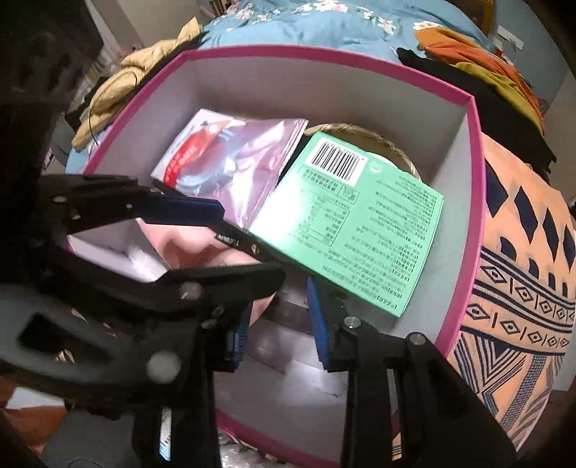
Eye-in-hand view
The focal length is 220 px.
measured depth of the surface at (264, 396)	15 cm
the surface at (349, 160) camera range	15 cm
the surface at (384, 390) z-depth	4 cm
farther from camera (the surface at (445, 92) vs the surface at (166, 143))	the surface at (166, 143)
